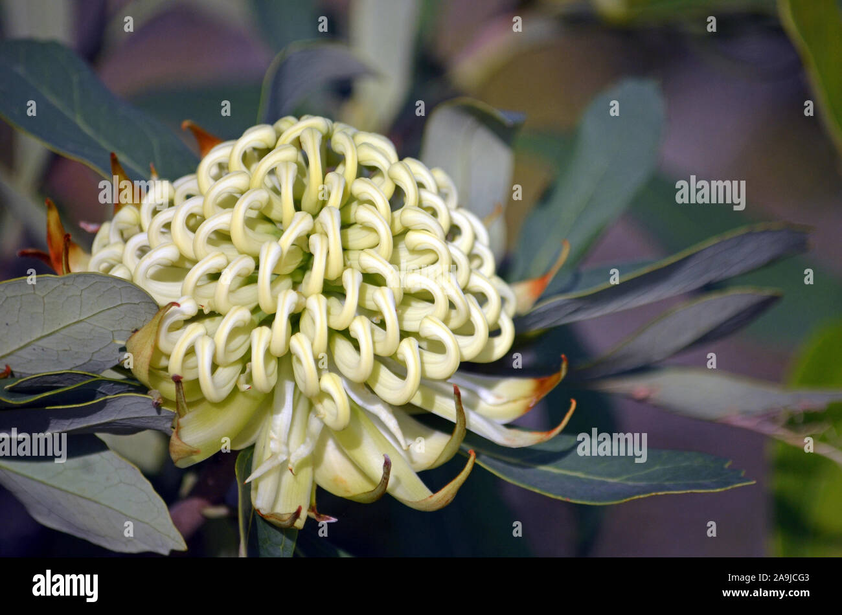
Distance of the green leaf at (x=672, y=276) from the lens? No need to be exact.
23 centimeters
